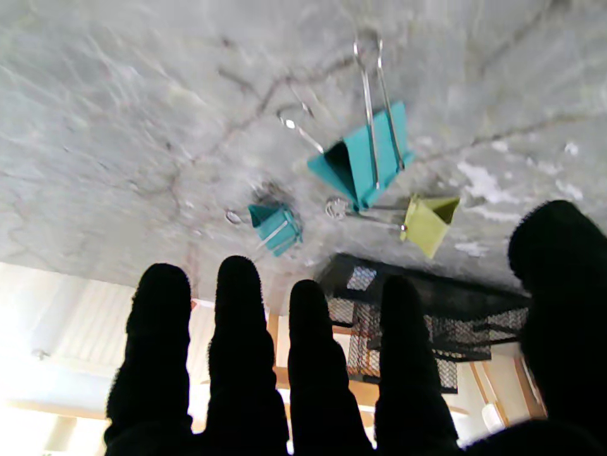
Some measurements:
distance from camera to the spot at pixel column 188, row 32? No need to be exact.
Roughly 137 millimeters
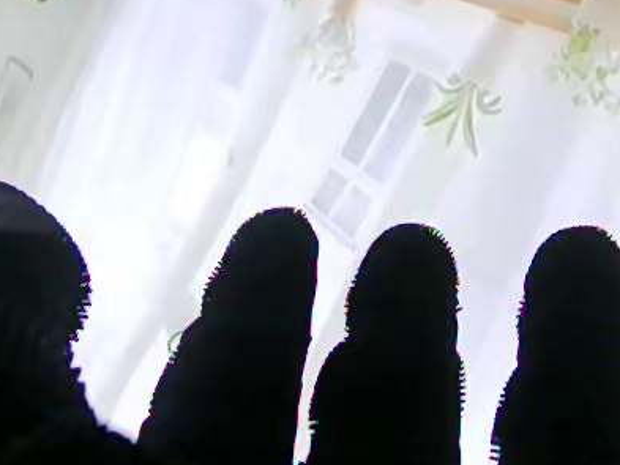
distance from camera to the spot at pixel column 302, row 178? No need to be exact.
Roughly 792 millimeters
